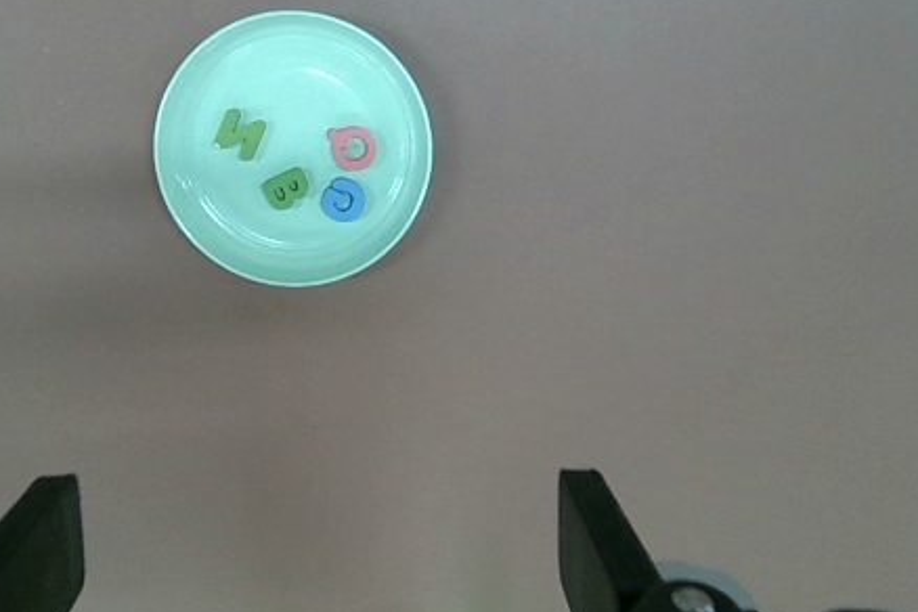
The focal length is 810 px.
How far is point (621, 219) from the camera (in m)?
0.608
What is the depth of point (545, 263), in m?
0.615
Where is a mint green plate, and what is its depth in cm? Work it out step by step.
Location: (292, 126)
Endpoints: (293, 11), (293, 286)
Size in pixels = 286 - 11 = 275 px
Real size ≈ 19.7 cm
Distance from the camera = focal length · real size / size in pixels = 810 · 19.7 / 275 = 58.0 cm
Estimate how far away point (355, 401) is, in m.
0.638
